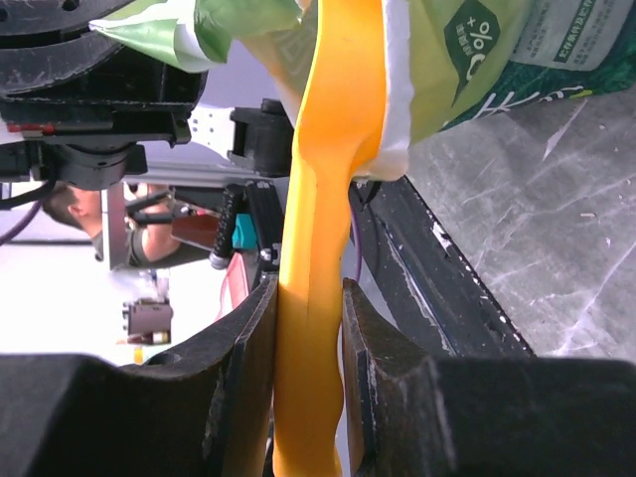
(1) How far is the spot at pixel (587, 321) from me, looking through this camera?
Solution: 23.7 centimetres.
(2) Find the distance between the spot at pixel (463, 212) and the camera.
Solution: 33.5 centimetres.
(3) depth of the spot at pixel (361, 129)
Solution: 14.2 centimetres.
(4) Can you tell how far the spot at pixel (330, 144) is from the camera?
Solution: 13.9 centimetres.
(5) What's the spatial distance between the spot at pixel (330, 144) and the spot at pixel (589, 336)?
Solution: 20.8 centimetres.
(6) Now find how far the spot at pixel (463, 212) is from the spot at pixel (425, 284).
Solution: 8.2 centimetres.
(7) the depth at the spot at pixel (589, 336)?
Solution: 23.5 centimetres.
